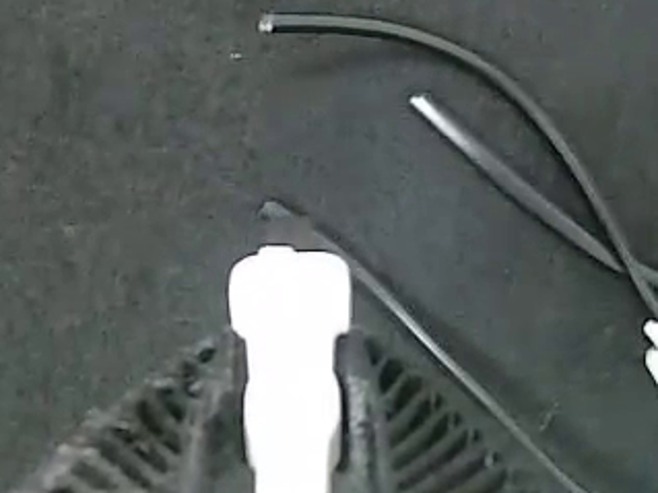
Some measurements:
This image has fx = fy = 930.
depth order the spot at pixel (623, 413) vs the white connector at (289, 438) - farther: The spot at pixel (623, 413)
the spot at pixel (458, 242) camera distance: 0.228 m
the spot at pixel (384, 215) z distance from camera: 0.226 m
